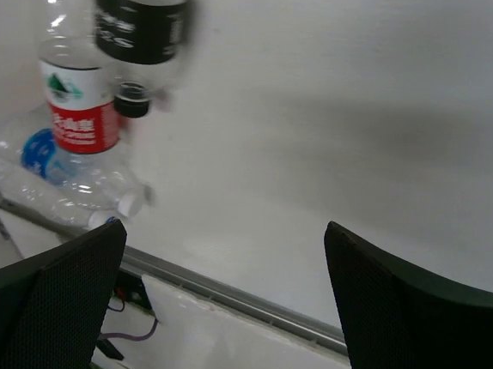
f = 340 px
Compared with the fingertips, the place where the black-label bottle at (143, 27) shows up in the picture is higher.
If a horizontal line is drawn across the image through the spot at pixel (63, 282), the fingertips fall above it.
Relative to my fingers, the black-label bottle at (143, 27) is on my left.
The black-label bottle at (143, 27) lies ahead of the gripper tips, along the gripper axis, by 6 inches.
